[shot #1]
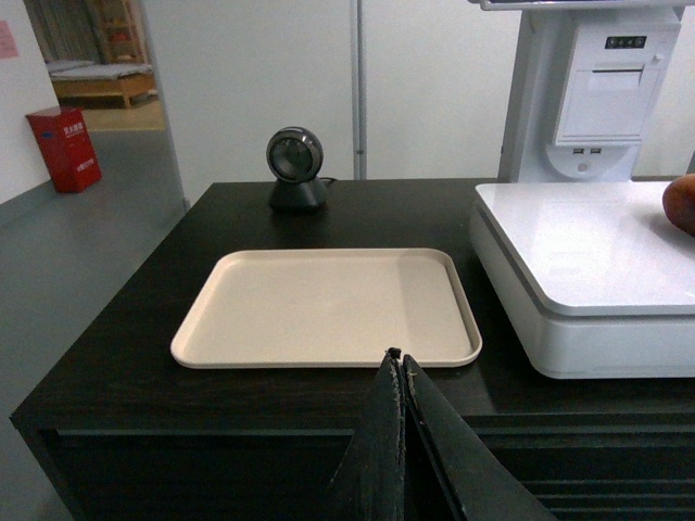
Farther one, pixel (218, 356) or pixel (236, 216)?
pixel (236, 216)

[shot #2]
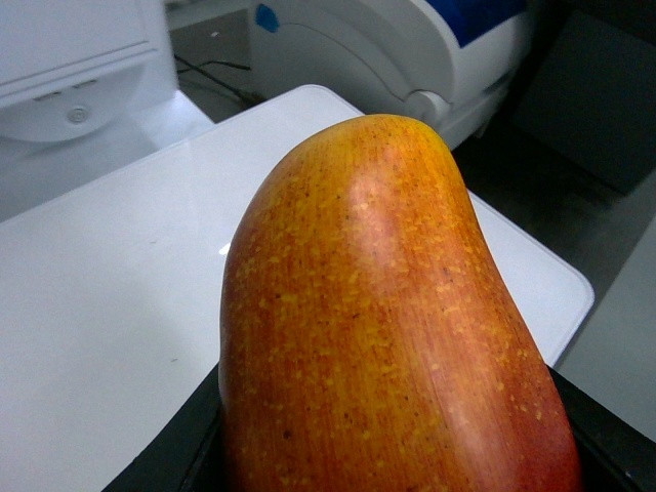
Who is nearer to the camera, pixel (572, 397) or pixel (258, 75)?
pixel (572, 397)

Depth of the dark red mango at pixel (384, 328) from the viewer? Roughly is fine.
~6 cm

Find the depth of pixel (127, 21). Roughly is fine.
~25 cm

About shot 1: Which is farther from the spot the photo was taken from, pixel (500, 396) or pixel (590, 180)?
pixel (590, 180)

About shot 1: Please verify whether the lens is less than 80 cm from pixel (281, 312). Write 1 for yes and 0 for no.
1

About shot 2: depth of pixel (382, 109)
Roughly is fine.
~35 cm

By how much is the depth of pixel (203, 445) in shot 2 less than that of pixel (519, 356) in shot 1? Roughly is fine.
35 cm

